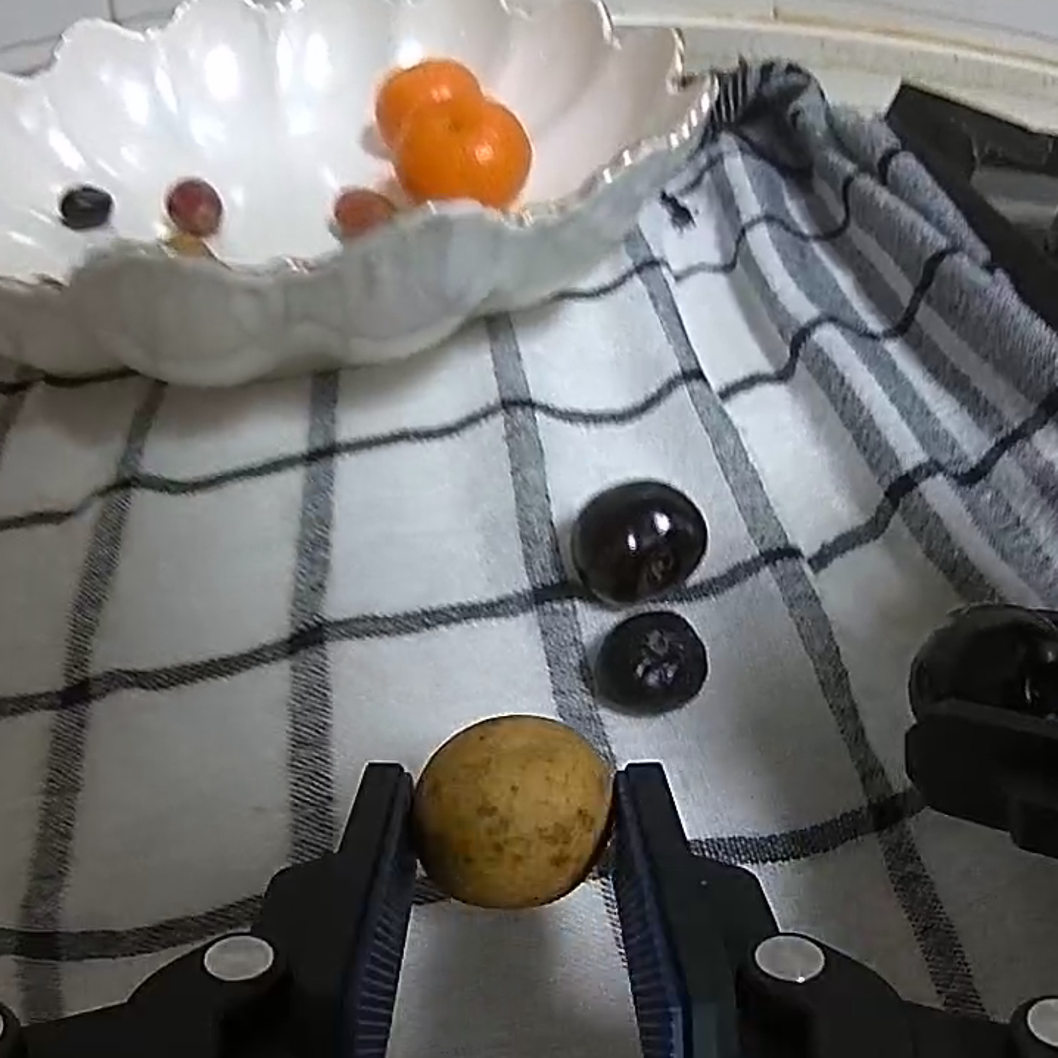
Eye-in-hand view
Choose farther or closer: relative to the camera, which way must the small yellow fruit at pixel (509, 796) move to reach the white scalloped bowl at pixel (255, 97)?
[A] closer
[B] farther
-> B
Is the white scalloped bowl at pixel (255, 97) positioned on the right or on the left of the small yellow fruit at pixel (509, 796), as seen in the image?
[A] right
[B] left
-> B
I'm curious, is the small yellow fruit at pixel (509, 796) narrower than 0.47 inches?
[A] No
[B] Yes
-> A
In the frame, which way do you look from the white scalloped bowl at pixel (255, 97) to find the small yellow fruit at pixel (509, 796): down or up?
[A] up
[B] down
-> B
